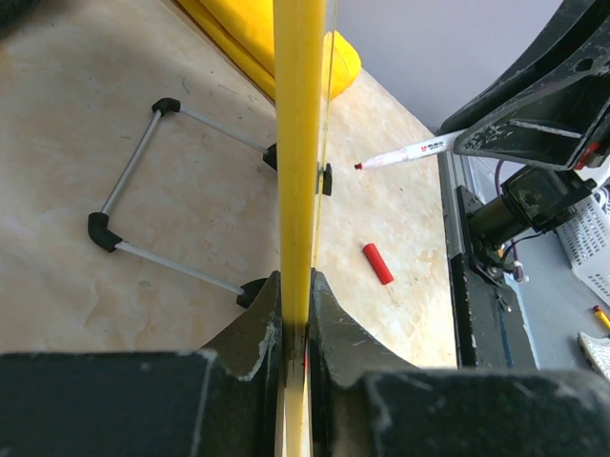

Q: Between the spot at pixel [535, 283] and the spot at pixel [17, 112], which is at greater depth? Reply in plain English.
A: Comparing the spot at pixel [17, 112] and the spot at pixel [535, 283], the more distant object is the spot at pixel [535, 283].
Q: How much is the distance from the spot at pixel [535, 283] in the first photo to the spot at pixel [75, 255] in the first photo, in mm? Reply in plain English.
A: The actual distance between the spot at pixel [535, 283] in the first photo and the spot at pixel [75, 255] in the first photo is close to 684mm.
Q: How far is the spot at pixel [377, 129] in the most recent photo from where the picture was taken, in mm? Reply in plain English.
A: The depth of the spot at pixel [377, 129] in the most recent photo is 629mm.
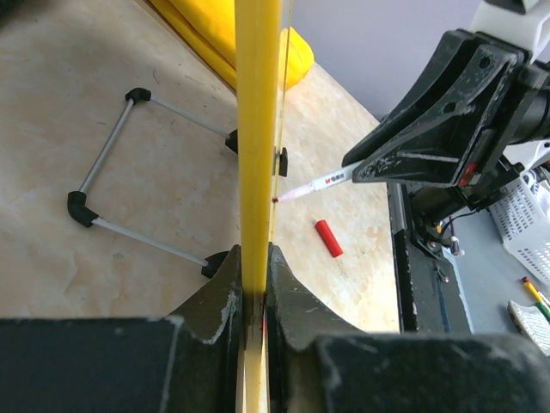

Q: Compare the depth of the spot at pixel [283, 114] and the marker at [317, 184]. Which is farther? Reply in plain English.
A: Between the spot at pixel [283, 114] and the marker at [317, 184], the greater distance from the camera belongs to the spot at pixel [283, 114].
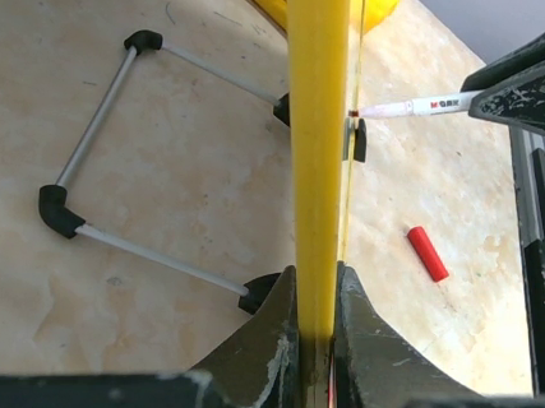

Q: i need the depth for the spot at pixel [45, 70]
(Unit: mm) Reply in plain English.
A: Judging by eye, the spot at pixel [45, 70] is 292mm from the camera.
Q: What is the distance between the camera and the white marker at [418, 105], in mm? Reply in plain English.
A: From the lens, the white marker at [418, 105] is about 288mm away.
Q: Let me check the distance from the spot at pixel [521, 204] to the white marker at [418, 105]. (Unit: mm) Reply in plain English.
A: The estimated distance from the white marker at [418, 105] to the spot at pixel [521, 204] is 332mm.
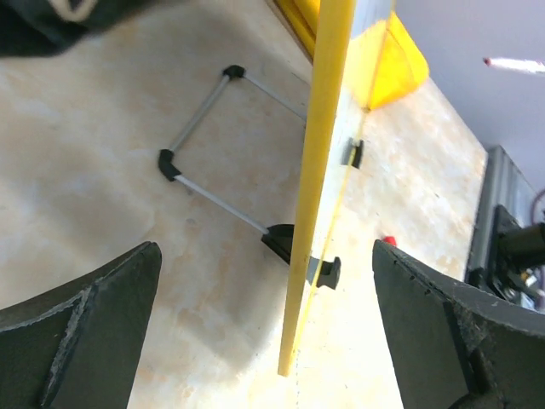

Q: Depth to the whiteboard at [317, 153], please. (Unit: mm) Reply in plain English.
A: The camera sees the whiteboard at [317, 153] at a depth of 101mm.
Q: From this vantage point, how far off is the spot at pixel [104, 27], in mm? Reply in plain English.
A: Measured from the camera, the spot at pixel [104, 27] is 292mm away.
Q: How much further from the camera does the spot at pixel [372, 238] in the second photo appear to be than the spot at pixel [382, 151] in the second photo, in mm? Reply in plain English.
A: Depth-wise, the spot at pixel [372, 238] in the second photo exceeds the spot at pixel [382, 151] in the second photo by 212mm.
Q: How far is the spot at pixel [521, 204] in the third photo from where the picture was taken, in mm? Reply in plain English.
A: The z-distance from the camera to the spot at pixel [521, 204] in the third photo is 559mm.
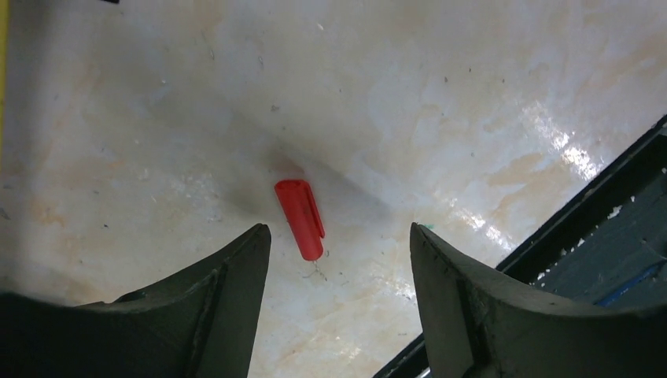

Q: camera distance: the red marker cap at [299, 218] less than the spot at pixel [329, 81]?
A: no
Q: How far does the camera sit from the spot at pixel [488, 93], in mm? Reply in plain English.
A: From the lens, the spot at pixel [488, 93] is about 147mm away.
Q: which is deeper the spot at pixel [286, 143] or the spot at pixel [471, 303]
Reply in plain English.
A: Ranking the spot at pixel [286, 143] and the spot at pixel [471, 303] by depth, the farther comes out as the spot at pixel [286, 143].
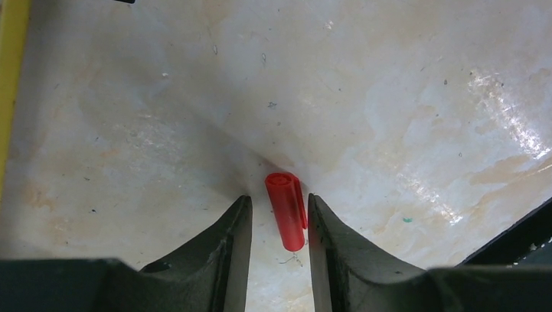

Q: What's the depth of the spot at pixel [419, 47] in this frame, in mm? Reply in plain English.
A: From where the picture was taken, the spot at pixel [419, 47] is about 126mm away.
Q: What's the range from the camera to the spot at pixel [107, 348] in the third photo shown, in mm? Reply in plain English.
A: The range from the camera to the spot at pixel [107, 348] in the third photo shown is 229mm.
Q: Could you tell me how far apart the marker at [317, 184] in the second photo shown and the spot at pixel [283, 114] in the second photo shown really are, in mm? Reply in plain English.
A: Measured in 3D, the distance from the marker at [317, 184] in the second photo shown to the spot at pixel [283, 114] in the second photo shown is 264mm.
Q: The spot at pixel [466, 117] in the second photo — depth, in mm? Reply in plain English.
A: The spot at pixel [466, 117] in the second photo sits 268mm from the camera.
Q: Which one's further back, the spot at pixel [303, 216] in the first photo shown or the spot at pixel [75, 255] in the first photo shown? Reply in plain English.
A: Seen from the camera, of the spot at pixel [303, 216] in the first photo shown and the spot at pixel [75, 255] in the first photo shown the further one is the spot at pixel [75, 255] in the first photo shown.
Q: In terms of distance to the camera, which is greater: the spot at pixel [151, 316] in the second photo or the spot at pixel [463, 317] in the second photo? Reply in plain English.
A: Of the spot at pixel [151, 316] in the second photo and the spot at pixel [463, 317] in the second photo, the more remote from the camera is the spot at pixel [463, 317] in the second photo.
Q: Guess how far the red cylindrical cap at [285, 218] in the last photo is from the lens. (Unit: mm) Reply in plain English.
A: The photo places the red cylindrical cap at [285, 218] in the last photo at a depth of 152mm.
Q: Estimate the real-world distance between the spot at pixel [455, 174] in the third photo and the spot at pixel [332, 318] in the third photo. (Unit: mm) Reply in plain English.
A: Measured point to point, the spot at pixel [455, 174] in the third photo and the spot at pixel [332, 318] in the third photo are 437mm apart.
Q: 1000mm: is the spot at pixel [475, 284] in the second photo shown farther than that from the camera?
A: no
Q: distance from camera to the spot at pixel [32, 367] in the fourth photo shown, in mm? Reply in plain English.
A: From where the picture was taken, the spot at pixel [32, 367] in the fourth photo shown is about 68mm away.
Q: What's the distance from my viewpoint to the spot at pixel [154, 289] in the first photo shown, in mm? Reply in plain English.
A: Along the camera's viewing axis, the spot at pixel [154, 289] in the first photo shown is 243mm out.
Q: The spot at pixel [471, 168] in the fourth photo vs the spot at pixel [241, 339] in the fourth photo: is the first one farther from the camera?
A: yes
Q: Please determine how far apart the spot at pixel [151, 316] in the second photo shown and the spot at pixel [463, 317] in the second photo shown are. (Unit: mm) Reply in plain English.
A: In the real scene, the spot at pixel [151, 316] in the second photo shown and the spot at pixel [463, 317] in the second photo shown are separated by 450mm, point to point.
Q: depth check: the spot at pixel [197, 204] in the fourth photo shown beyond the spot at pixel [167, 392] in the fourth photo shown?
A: yes
